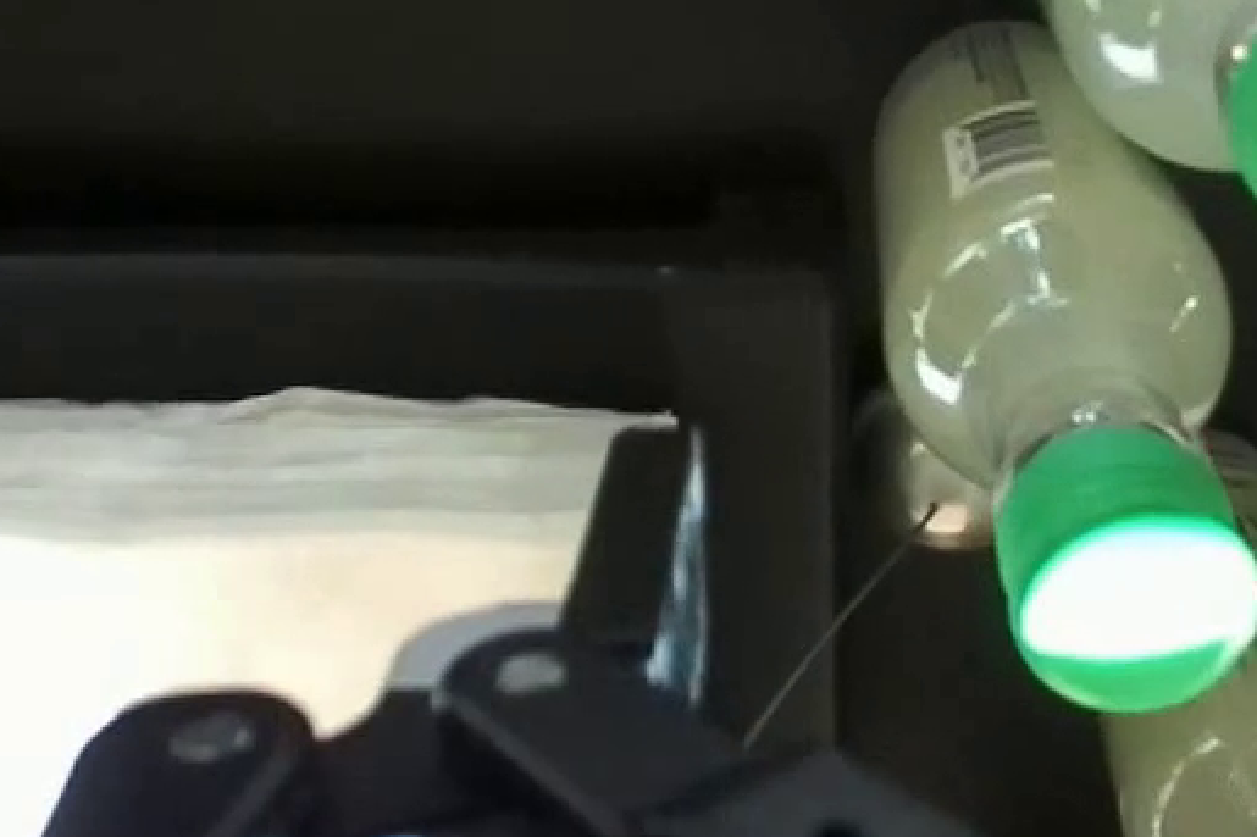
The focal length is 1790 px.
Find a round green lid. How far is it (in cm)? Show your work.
Location: (1128, 569)
Edge pixels: (1097, 428), (1161, 706)
Size in the image = sqrt((1161 - 1097)^2 + (706 - 428)^2) = 285 px
True size: about 2.9 cm
Distance = focal length * true size / size in the image = 1790 * 2.9 / 285 = 18.2 cm
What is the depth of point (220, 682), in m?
0.280
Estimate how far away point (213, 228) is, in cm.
31.3
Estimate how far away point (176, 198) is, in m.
0.341
